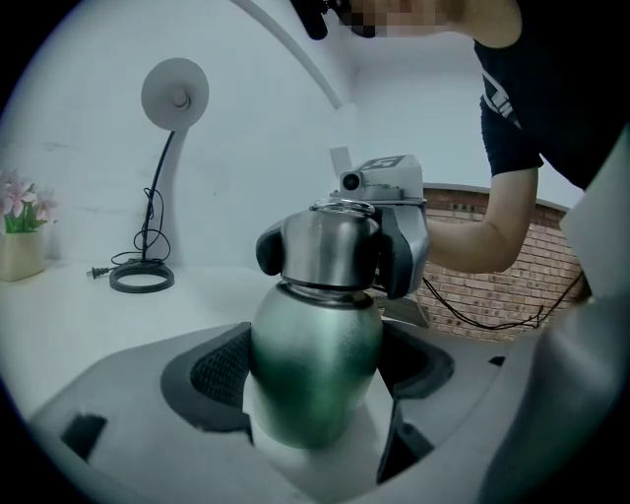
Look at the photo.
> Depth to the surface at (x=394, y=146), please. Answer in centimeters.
roughly 87.3 centimeters
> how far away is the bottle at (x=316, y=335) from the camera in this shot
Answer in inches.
roughly 2.6 inches
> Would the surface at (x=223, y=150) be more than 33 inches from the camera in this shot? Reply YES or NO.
NO
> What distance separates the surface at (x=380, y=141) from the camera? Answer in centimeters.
roughly 91.9 centimeters
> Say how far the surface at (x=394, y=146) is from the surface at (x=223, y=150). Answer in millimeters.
roughly 1096 millimeters
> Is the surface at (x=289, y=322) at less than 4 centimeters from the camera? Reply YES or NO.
NO
